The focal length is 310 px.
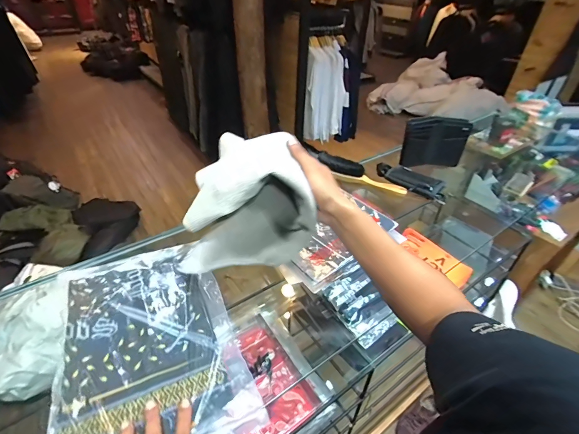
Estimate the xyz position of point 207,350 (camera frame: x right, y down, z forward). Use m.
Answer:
(-0.116, 0.189, 0.445)

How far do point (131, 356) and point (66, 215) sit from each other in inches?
78.87

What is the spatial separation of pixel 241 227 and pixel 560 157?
187.1 cm

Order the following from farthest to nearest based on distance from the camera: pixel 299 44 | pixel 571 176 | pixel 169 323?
1. pixel 299 44
2. pixel 571 176
3. pixel 169 323

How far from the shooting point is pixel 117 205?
7.586 feet

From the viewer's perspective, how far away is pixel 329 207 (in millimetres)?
459

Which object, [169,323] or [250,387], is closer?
[250,387]

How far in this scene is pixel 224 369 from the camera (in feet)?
1.397

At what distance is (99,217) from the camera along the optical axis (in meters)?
2.238

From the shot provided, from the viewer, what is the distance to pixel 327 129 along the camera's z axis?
9.414 ft

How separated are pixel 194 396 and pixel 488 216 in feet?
4.766

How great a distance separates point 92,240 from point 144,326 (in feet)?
6.019

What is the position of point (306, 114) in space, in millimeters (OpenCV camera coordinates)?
(152, -911, 2790)

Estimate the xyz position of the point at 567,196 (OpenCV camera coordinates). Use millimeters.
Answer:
(1279, -95, 1448)

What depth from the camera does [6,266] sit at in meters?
1.874

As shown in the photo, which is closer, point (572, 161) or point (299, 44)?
point (572, 161)

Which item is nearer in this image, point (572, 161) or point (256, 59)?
point (572, 161)

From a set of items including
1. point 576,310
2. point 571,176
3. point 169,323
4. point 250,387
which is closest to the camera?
point 250,387

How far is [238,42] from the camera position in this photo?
7.389ft

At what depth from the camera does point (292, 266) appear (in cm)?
56.9

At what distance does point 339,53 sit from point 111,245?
2281mm

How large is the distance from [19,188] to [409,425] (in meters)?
2.573

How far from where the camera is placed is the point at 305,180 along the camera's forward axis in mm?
438
